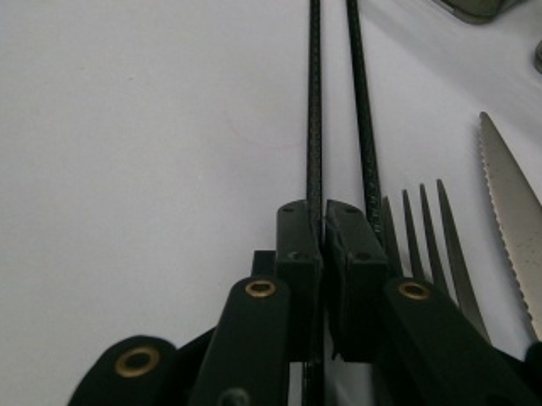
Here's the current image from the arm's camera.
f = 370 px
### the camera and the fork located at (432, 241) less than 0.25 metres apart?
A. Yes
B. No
A.

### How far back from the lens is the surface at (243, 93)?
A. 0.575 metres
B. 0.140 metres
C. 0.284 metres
B.

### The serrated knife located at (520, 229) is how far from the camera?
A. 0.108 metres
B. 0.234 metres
A.

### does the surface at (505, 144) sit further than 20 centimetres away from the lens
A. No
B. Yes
A.

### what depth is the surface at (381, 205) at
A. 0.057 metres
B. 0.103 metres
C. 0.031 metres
B.

